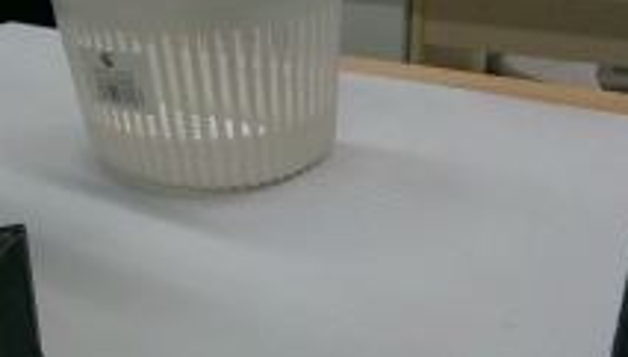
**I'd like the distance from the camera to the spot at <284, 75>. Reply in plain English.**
The distance from the camera to the spot at <284, 75> is 0.306 m.

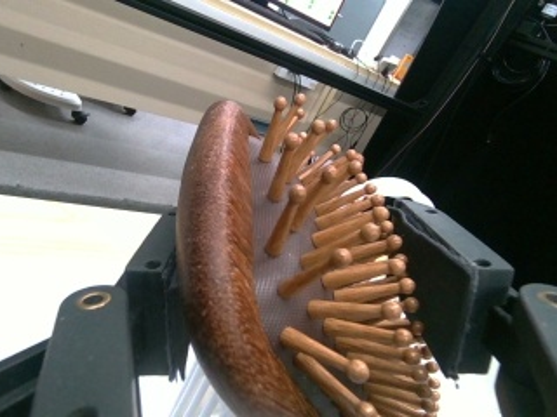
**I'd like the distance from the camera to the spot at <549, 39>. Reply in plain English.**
The distance from the camera to the spot at <549, 39> is 1.175 m.

